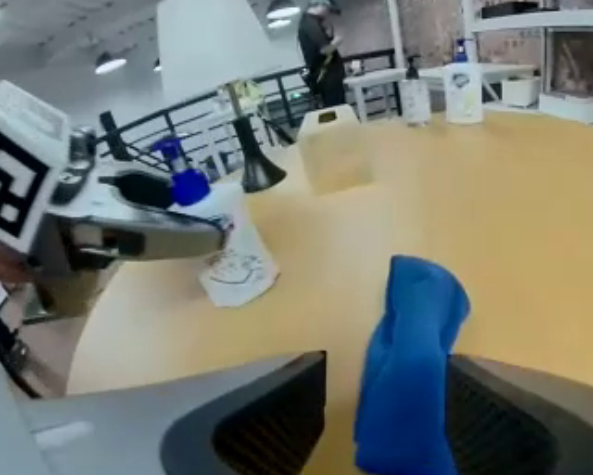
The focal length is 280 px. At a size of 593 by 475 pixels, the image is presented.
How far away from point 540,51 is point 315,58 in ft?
5.70

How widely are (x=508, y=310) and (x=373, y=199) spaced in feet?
0.79

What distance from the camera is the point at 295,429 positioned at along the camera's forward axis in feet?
0.27

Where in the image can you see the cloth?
[406,364]

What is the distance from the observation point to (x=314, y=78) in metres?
2.27

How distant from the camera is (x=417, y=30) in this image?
2.28 meters

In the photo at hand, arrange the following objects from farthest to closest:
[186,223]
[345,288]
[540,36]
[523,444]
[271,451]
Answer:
1. [540,36]
2. [345,288]
3. [186,223]
4. [271,451]
5. [523,444]

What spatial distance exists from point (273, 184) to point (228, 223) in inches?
11.96

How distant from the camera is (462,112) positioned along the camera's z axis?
512 millimetres

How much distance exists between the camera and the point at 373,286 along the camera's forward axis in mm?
245

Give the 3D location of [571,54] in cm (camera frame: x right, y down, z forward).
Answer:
(134.5, -97.3, 80.8)

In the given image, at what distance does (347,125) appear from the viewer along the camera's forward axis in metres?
0.46

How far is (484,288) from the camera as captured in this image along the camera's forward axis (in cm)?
19.1

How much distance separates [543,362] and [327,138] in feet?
1.45

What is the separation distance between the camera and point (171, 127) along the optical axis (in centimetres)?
331.5

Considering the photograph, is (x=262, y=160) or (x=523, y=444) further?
(x=262, y=160)

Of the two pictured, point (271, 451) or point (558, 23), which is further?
point (558, 23)

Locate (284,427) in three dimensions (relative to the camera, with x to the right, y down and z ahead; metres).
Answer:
(-0.006, 0.055, 0.077)
